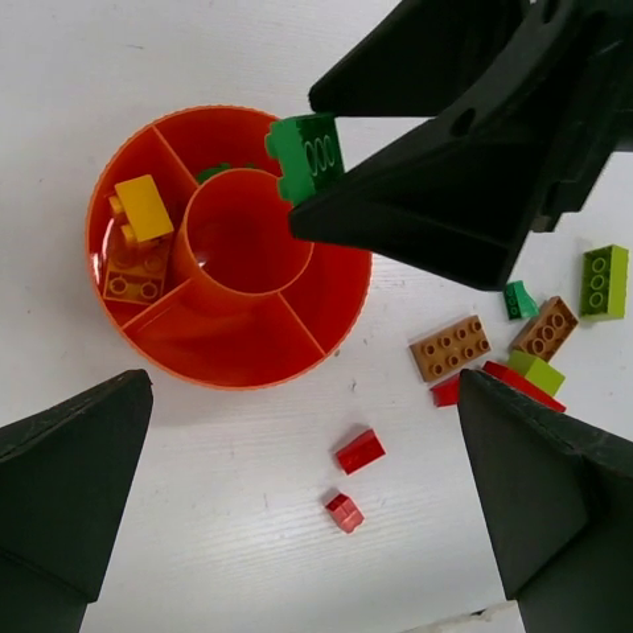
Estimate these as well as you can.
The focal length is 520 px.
1. Report the distance the small red cube near [341, 508] lies ahead of the fingertips along the gripper's heading. In centimetres, please. Use a full sentence.
The gripper's remaining advance to be level with the small red cube near [341, 508] is 4.3 cm.
2. What is the distance between the camera and the lime brick near [530, 366] in centimetres? Use a full sentence.
From the viewpoint of this photo, the lime brick near [530, 366] is 39.0 cm away.
3. Tell me the sideways offset of the small red cube near [341, 508] relative to the end effector. In centimetres, please. Use a full sentence.
I need to move sideways to line up with the small red cube near [341, 508], and the move is 2.0 cm right.
4. Please report the left/right offset of the lime brick near [530, 366] from the gripper. In centimetres, please. Use a full sentence.
The arm's lateral step to align the jaws with the lime brick near [530, 366] is 16.5 cm right.
